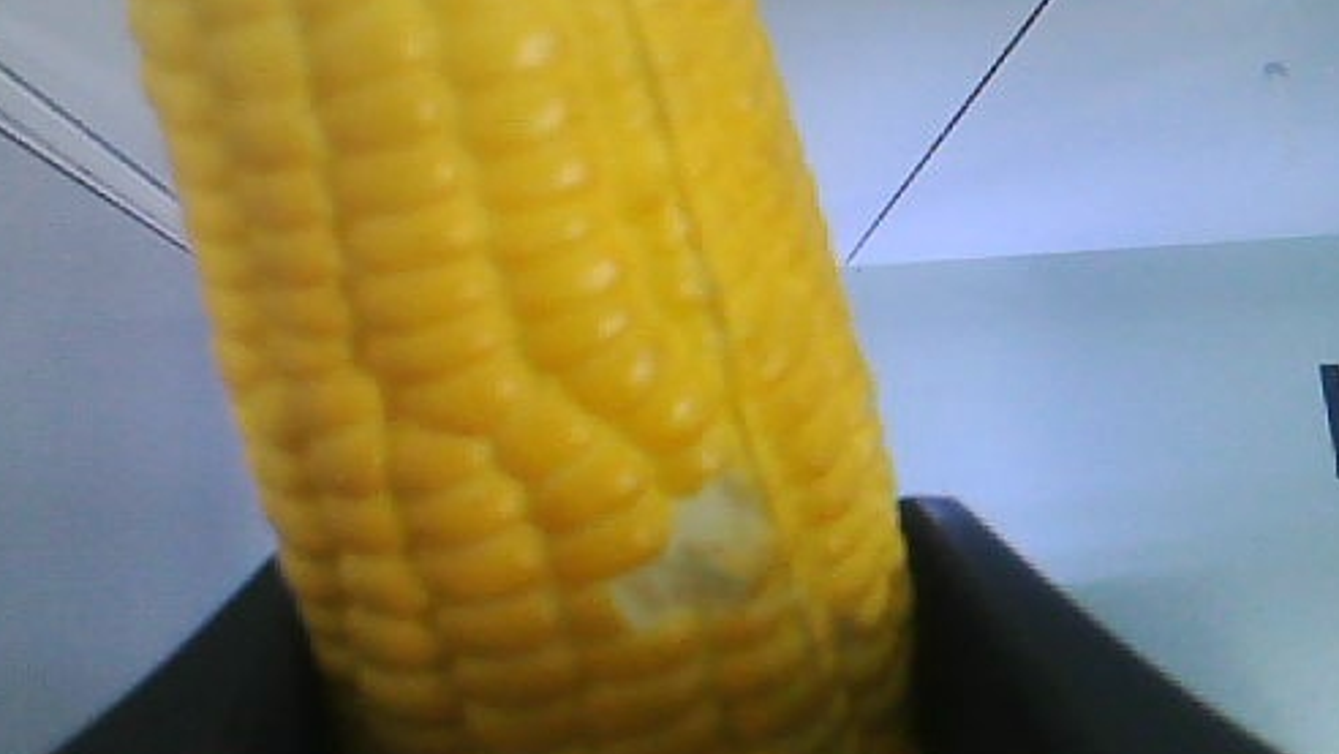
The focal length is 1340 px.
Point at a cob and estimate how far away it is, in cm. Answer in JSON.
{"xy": [553, 396], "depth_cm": 8.3}
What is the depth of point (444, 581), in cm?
8.4
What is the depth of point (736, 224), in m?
0.089
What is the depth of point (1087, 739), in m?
0.077
